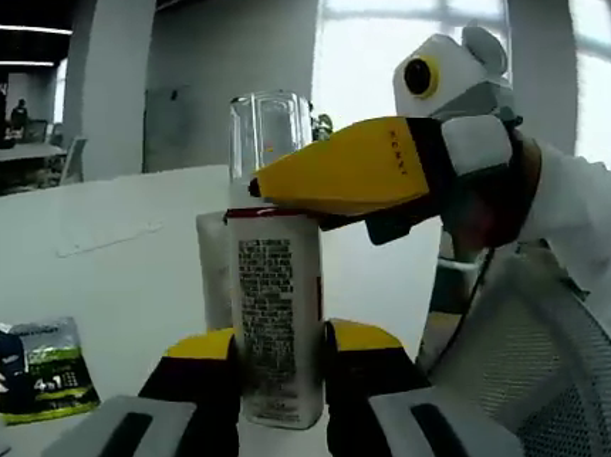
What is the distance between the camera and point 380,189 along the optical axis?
0.083 metres

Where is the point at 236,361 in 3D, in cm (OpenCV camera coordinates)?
(-2.3, 4.8, 9.9)

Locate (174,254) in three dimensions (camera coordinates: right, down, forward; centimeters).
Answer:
(-24.4, 5.5, 52.9)

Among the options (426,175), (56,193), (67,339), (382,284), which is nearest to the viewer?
(426,175)

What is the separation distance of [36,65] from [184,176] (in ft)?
18.509

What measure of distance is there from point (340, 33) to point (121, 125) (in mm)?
2357

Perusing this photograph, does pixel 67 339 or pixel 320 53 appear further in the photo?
pixel 320 53

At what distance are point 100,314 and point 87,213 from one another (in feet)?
1.525

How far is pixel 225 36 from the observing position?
273.3cm

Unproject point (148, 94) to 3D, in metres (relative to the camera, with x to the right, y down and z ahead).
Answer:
(-2.076, -1.736, 3.322)

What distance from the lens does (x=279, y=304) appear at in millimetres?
96

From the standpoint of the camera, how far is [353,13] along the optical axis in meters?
2.212

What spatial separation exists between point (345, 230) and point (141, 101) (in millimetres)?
2945

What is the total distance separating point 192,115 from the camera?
10.263 feet

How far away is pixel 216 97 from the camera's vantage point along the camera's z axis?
2947 millimetres

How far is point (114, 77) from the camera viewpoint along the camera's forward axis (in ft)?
7.452

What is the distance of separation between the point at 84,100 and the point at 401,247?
2.938 m

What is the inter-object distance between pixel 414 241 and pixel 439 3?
7.956ft

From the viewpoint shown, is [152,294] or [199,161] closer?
[152,294]

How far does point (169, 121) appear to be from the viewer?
327.7cm

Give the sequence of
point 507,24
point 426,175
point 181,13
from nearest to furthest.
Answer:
point 426,175 < point 507,24 < point 181,13

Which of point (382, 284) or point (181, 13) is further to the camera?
point (181, 13)

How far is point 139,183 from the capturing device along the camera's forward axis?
3.322 ft
